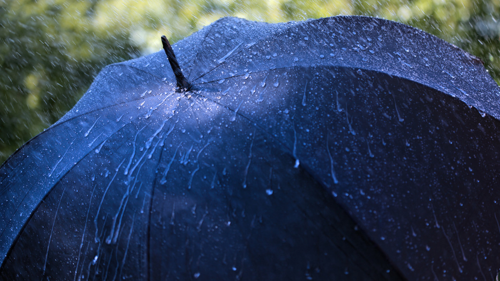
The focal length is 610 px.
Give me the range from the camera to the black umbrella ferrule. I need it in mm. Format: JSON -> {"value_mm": 761}
